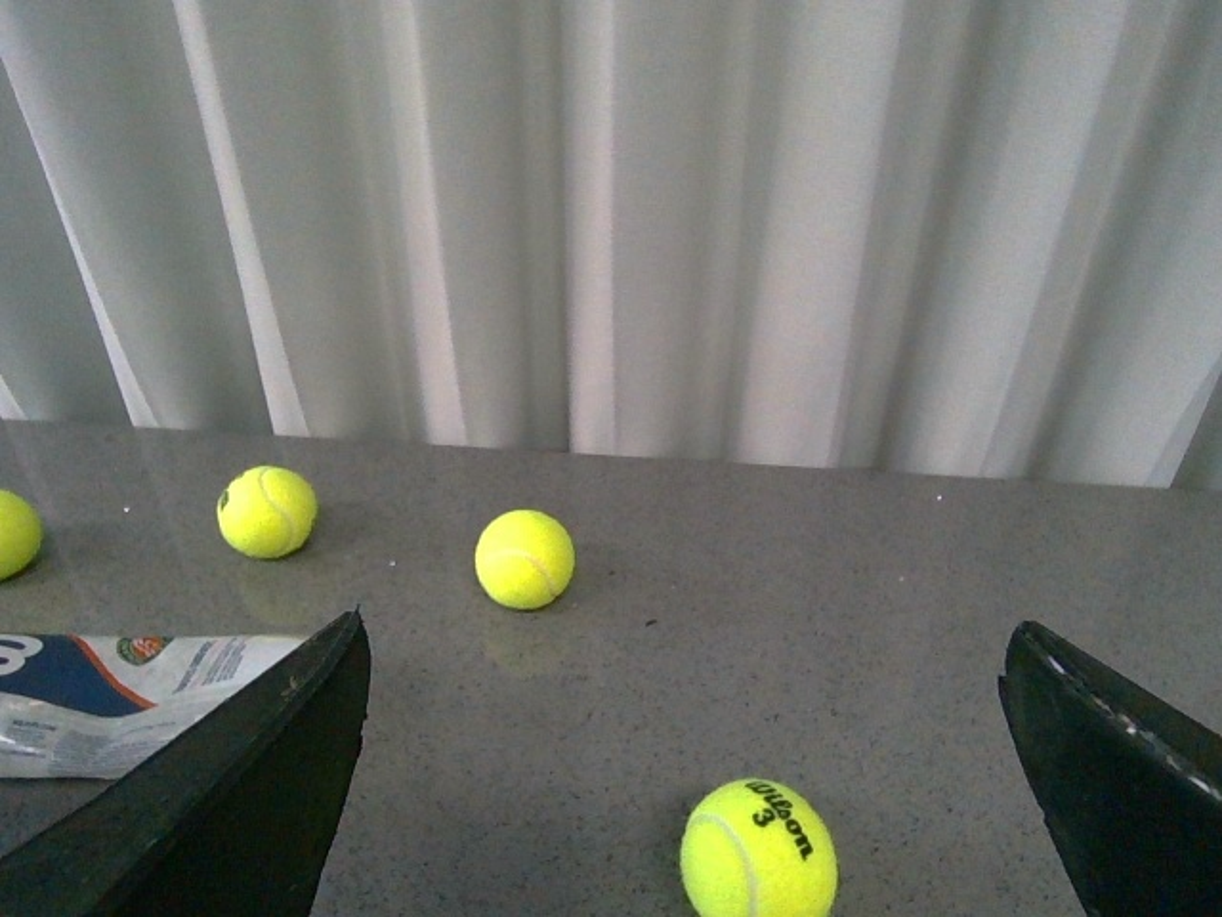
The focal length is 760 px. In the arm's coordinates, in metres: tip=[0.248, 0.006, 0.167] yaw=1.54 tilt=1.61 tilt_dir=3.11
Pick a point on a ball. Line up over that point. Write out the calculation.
Ball: pixel (757, 854)
Where the gripper would land: below the picture
Gap right in the picture ≈ 0.048 m
Gap up in the picture ≈ 0.123 m
Picture right, in the arm's axes = (cos(yaw), sin(yaw)) = (cos(1.54), sin(1.54)) = (0.031, 1.000)
Picture up, in the arm's axes = (-sin(yaw), cos(yaw)) = (-1.000, 0.031)
Move = gap right × picture right + gap up × picture up = 0.048 × (0.031, 1.000) + 0.123 × (-1.000, 0.031) = (-0.122, 0.052) m
Goal = tip + move = (0.248, 0.006) + (-0.122, 0.052) = (0.126, 0.058) m
Distance to move = √((-0.122)² + 0.052²) = 0.133 m
Lined up before the move (within 0.02 m)? 0.133 ≥ 0.02, so no
